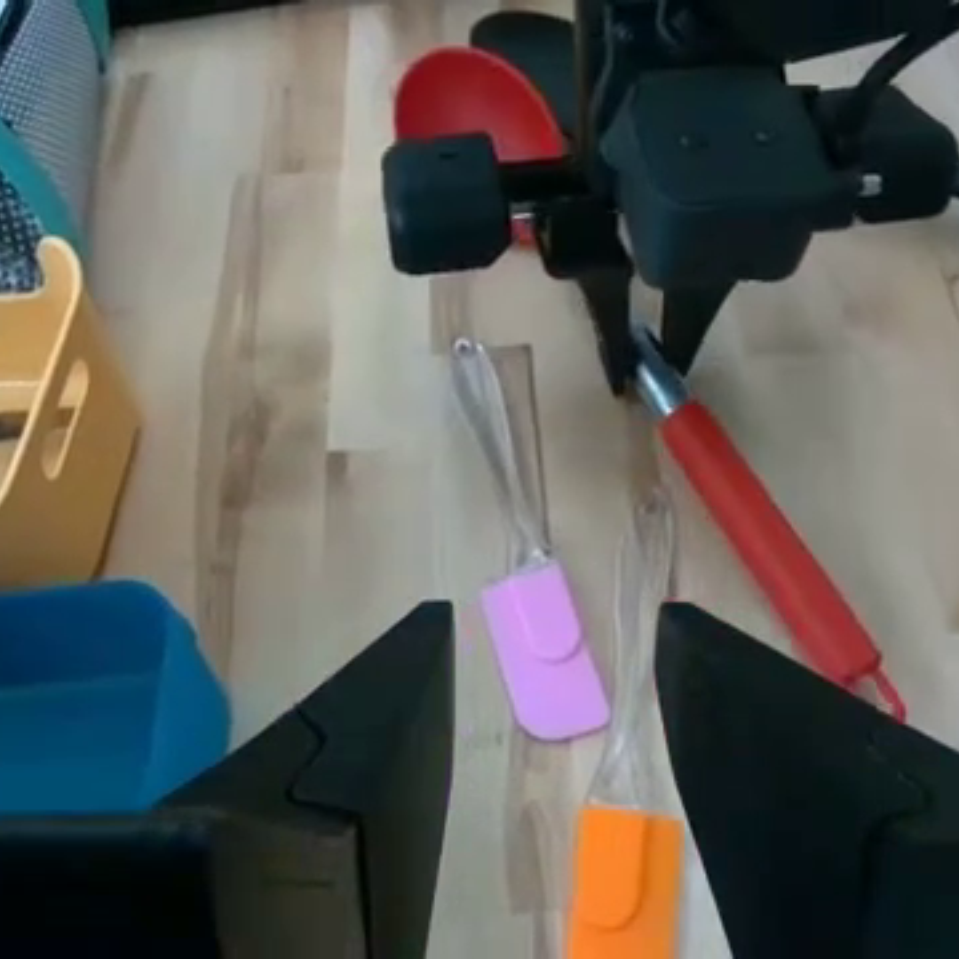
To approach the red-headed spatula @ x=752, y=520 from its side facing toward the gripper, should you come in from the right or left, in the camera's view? left
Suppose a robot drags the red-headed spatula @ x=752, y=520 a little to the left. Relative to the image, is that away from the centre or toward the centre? toward the centre
